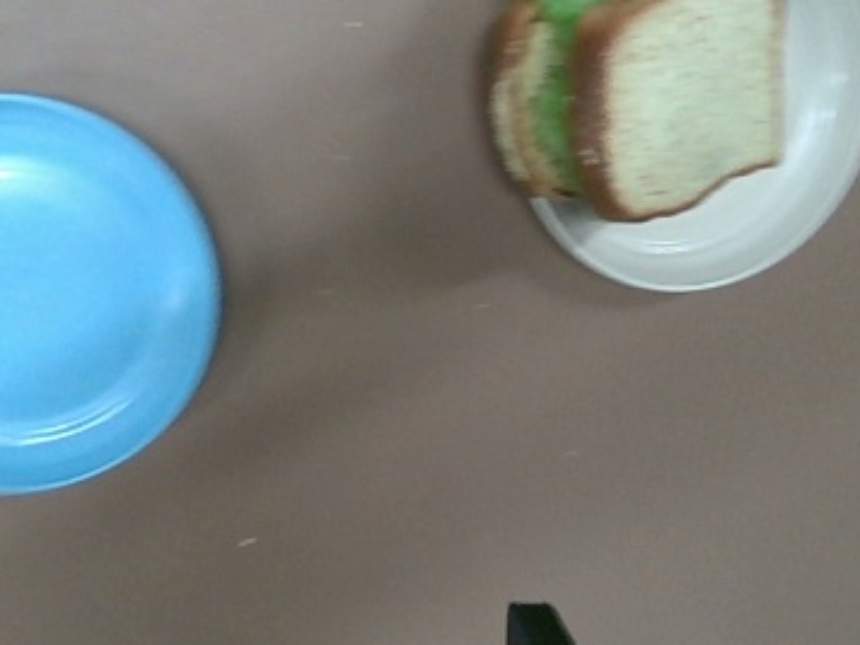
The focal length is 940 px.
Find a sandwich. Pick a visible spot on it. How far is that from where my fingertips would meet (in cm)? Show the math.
Where the fingertips would meet: at (234, 622), depth ≈ 16.4 cm
Sandwich: at (636, 88), depth ≈ 41.1 cm
Forward = object depth − fingertip depth = 41.1 − 16.4 = 24.7 cm
Right of the fingertips ≈ 16.2 cm
Down from the fingertips ≈ -14.2 cm
Straight-line distance = √(forward² + right² + down²) = √(24.7² + 16.2² + (-14.2)²) = 32.8 cm
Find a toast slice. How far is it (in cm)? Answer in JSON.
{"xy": [680, 54], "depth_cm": 41.9}
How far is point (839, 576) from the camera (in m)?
0.592
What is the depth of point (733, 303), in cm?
53.6
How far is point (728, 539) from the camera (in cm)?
57.3
